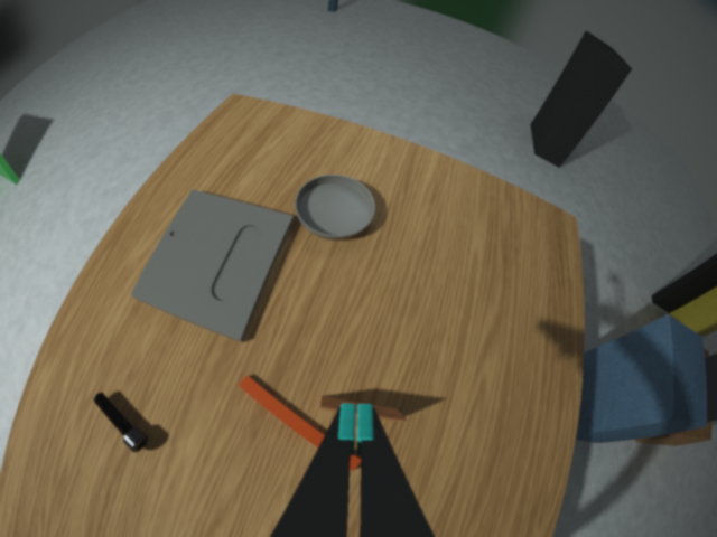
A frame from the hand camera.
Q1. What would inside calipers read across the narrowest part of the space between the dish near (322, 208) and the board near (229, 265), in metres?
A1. Approx. 0.005m

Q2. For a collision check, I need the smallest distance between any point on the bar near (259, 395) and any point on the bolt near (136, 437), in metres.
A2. Approx. 0.139m

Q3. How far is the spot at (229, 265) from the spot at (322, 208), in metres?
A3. Approx. 0.166m

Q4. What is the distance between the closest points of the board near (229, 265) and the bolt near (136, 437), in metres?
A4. Approx. 0.140m

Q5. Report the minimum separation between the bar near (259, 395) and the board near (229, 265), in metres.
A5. Approx. 0.043m

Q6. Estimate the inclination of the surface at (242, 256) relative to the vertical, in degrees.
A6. Approx. 90 deg

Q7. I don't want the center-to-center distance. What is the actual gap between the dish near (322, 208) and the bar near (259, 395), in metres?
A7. Approx. 0.214m

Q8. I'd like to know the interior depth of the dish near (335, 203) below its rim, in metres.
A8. Approx. 0.016m

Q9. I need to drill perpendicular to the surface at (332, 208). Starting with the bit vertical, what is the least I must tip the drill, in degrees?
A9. Approx. 0 deg

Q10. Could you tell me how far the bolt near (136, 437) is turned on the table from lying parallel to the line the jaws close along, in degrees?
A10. Approx. 30 deg

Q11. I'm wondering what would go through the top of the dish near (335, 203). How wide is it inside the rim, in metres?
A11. Approx. 0.117m

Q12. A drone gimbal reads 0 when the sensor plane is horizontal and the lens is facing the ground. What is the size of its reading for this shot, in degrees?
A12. Approx. 29 deg

